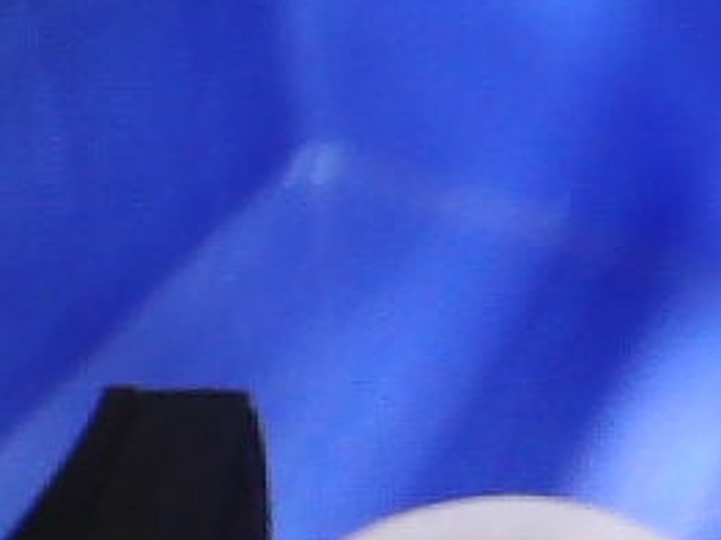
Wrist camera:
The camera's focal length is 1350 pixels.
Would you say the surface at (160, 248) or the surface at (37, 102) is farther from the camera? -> The surface at (160, 248).
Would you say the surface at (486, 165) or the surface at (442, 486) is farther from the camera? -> The surface at (486, 165).
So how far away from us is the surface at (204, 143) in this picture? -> 508 millimeters.
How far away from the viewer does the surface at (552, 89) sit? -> 505 millimeters.
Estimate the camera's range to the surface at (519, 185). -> 537 millimeters.
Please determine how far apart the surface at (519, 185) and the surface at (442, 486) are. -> 140 millimeters.
